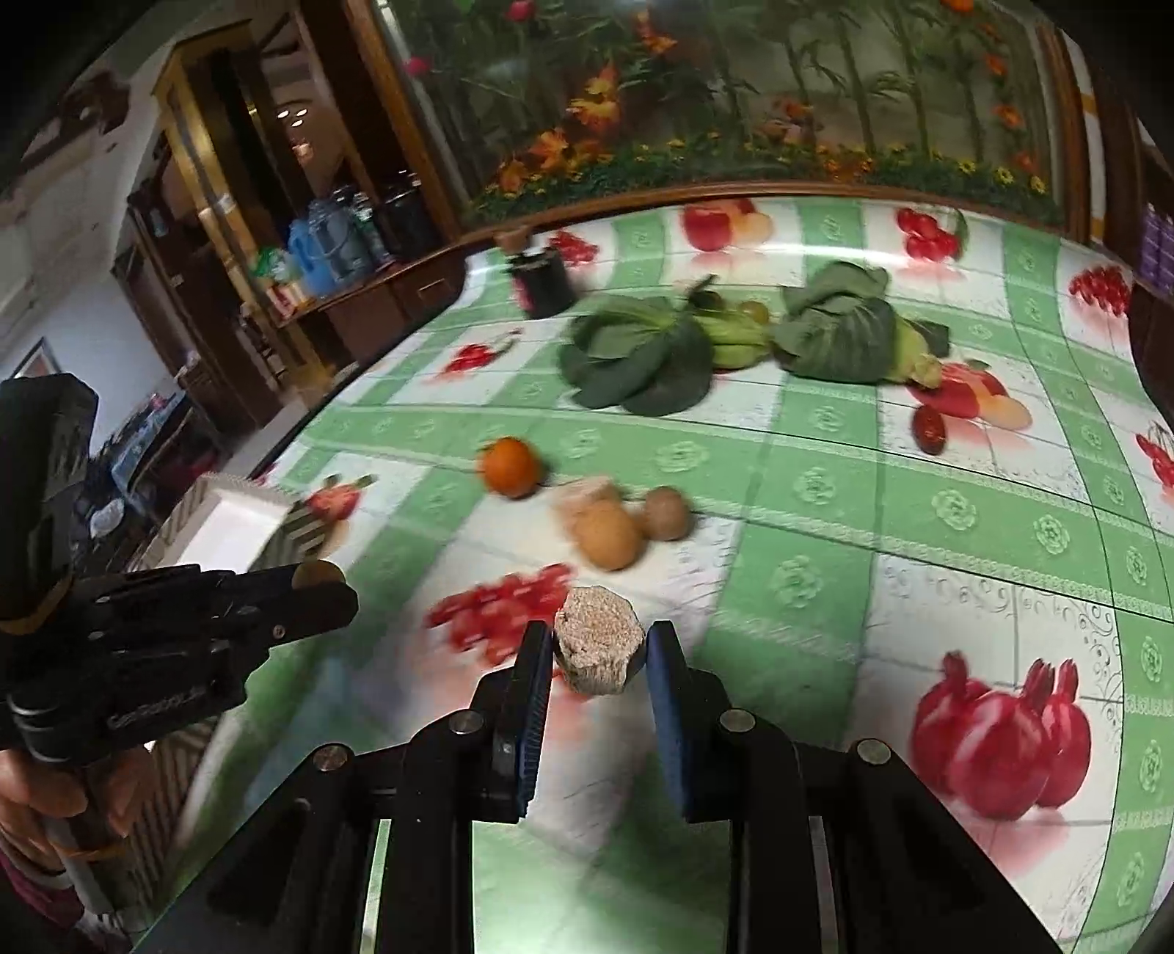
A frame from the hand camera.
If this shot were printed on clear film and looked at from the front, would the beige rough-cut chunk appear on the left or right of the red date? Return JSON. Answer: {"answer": "left"}
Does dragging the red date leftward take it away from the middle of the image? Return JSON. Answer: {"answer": "no"}
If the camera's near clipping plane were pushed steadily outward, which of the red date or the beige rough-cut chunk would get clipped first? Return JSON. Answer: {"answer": "the beige rough-cut chunk"}
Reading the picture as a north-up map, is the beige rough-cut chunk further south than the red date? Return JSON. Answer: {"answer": "yes"}
